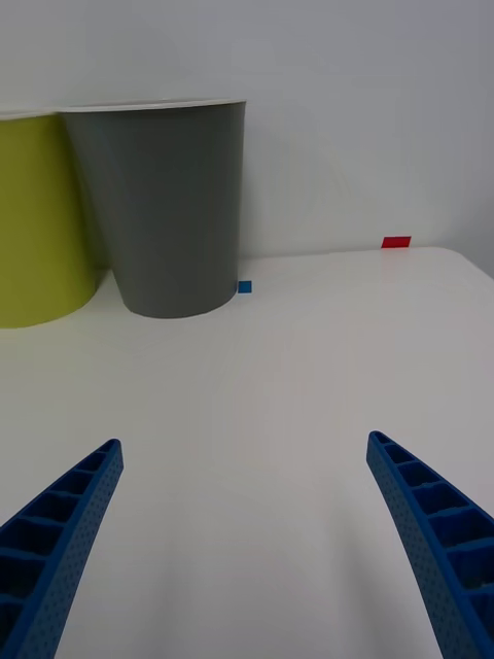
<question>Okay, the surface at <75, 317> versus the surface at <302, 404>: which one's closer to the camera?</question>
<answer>The surface at <302, 404> is nearer.</answer>
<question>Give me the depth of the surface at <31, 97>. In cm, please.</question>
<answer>It's 52.1 cm away.</answer>
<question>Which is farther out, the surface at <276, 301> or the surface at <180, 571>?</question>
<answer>The surface at <276, 301>, it's more distant.</answer>
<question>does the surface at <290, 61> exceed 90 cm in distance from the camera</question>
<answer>no</answer>
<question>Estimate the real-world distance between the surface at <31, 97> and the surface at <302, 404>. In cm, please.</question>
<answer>Straight line: 52.1 cm.</answer>
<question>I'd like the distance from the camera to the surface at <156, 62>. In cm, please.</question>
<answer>The surface at <156, 62> sits about 50.5 cm away.</answer>
